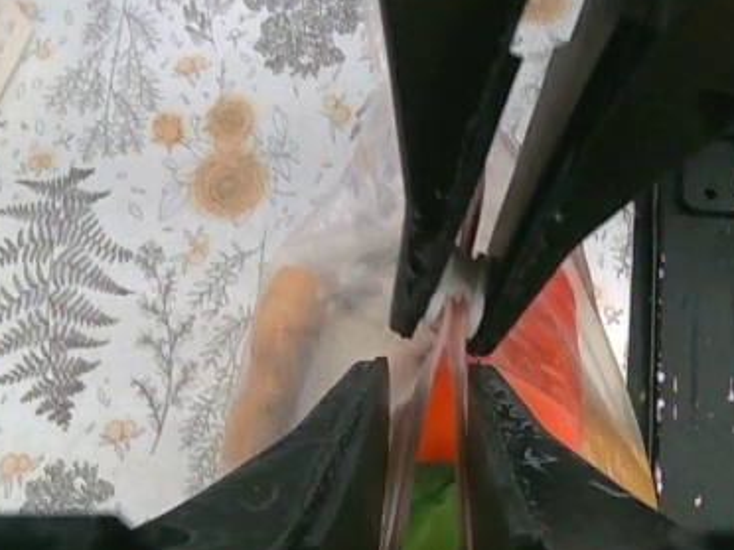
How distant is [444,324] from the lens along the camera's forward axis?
15.6 cm

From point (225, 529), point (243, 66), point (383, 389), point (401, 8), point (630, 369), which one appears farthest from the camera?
point (243, 66)

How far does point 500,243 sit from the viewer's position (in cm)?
14.0

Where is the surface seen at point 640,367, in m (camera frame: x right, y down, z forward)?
(0.145, 0.049, 0.439)

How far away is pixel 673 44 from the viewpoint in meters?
0.088

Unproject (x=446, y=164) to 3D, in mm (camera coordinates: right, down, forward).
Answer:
(11, -16, 119)

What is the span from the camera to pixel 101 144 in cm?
53.1

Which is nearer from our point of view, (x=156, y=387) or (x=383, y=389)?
(x=383, y=389)

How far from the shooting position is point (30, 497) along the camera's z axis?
466 millimetres

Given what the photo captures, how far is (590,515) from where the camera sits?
0.079 m

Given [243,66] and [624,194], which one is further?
[243,66]

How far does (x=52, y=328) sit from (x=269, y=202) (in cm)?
14.2

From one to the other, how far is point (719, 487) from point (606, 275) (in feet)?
0.408

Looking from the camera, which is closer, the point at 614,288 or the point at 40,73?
the point at 614,288

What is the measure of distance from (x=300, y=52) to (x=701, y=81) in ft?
1.508

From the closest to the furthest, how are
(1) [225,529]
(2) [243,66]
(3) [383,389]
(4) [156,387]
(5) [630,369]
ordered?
(1) [225,529]
(3) [383,389]
(5) [630,369]
(4) [156,387]
(2) [243,66]

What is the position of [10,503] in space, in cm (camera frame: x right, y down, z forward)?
(-18.8, 12.2, 46.6)

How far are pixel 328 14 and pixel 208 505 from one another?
490mm

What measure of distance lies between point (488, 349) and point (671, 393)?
310 mm

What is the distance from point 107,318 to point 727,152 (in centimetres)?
36.1

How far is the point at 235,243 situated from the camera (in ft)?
1.627

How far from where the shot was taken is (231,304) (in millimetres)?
484

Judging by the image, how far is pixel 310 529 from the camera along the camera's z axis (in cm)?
7.7
